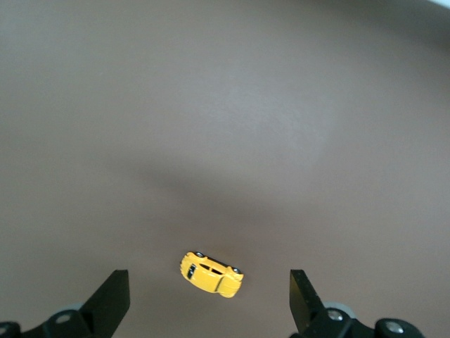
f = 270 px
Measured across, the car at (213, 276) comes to 4.9 cm.
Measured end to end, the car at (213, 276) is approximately 10.6 cm.
